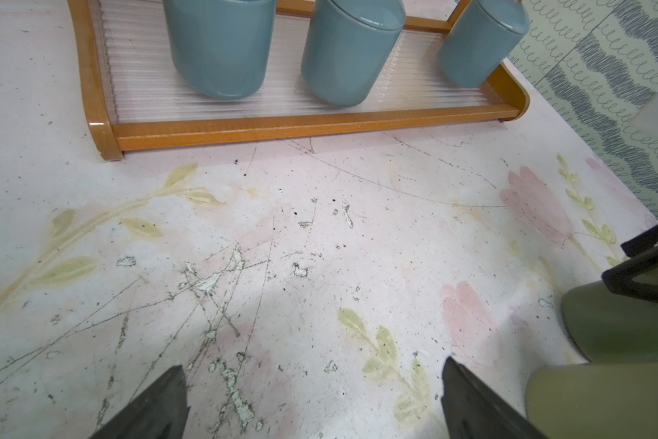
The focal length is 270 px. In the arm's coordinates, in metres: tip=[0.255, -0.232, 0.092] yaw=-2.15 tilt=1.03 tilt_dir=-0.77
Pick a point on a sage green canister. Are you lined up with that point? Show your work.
Sage green canister: pixel (354, 28)
Spot straight below the gripper: (277, 388)
Offset right in the image ≈ 0.027 m
Offset up in the image ≈ 0.221 m
Image right, in the arm's axes = (cos(yaw), sin(yaw)) = (cos(-2.15), sin(-2.15)) = (-0.547, -0.837)
Image up, in the arm's axes = (-sin(yaw), cos(yaw)) = (0.837, -0.547)
Move = offset right · image right + offset up · image up = 0.027 · (-0.547, -0.837) + 0.221 · (0.837, -0.547) = (0.170, -0.143) m
Goal = tip + move = (0.255, -0.232) + (0.170, -0.143) = (0.425, -0.375) m
Distance to move = √(0.170² + (-0.143)²) = 0.222 m
Lined up (within 0.02 m)? 0.222 ≥ 0.02, so no
